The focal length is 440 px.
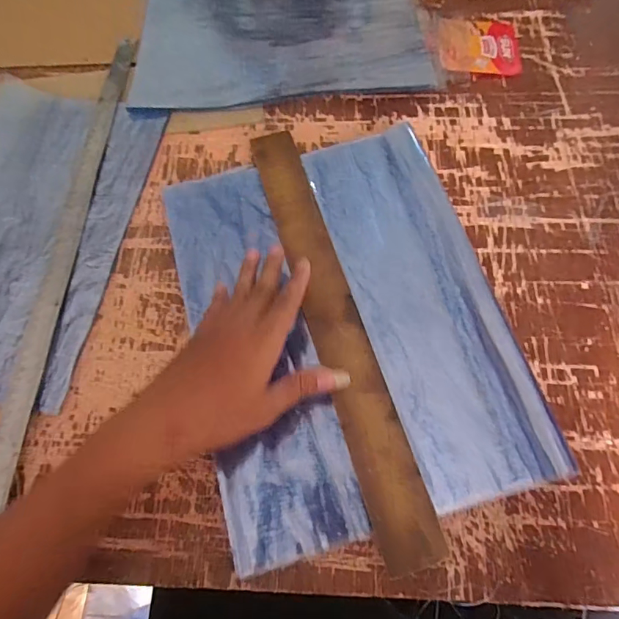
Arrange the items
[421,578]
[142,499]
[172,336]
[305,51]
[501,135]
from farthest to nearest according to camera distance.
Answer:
[305,51] > [501,135] > [172,336] > [142,499] > [421,578]

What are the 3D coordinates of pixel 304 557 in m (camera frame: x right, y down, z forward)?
(-0.004, 0.188, 0.331)

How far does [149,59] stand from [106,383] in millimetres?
422

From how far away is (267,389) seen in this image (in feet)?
1.032

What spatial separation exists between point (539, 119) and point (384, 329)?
13.03 inches

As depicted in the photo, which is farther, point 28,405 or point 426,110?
point 426,110

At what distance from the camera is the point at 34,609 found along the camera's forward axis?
289mm

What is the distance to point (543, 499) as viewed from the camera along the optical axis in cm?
34.2

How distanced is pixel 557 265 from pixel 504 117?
0.660 feet

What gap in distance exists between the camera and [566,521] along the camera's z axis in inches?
13.16

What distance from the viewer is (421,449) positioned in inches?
13.62

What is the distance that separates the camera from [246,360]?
315mm

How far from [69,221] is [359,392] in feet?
1.157

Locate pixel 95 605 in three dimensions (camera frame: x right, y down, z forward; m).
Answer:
(-0.533, 0.737, 1.084)

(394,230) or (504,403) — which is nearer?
(504,403)

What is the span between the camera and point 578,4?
0.596 metres

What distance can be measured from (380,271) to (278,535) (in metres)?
0.241

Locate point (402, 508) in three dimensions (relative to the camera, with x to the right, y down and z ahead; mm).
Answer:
(70, 150, 328)

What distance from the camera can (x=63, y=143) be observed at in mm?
509

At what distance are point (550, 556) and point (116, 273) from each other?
17.73 inches

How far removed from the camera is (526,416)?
1.128 ft

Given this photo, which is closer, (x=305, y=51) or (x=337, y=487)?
(x=337, y=487)

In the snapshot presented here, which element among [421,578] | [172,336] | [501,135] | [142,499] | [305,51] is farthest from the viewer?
[305,51]
